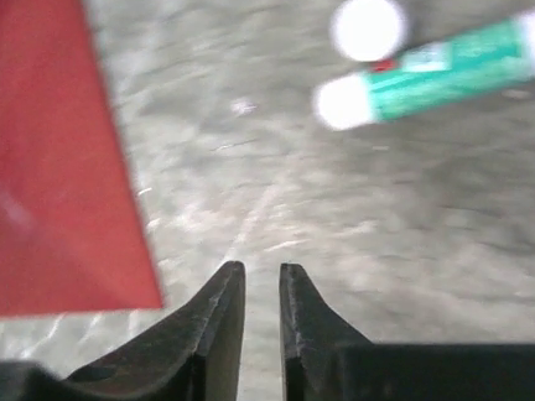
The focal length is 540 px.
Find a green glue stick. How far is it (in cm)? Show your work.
Pixel: (523, 48)
Endpoints: (439, 43), (454, 100)
Apparent size = √((454 − 439)² + (100 − 43)²) = 59 px
Actual size ≈ 1.8 cm
Distance from the camera = focal length × actual size / apparent size = 540 × 1.8 / 59 = 16.5 cm
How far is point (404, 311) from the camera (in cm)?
20.6
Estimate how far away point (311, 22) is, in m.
0.192
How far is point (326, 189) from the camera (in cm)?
20.5
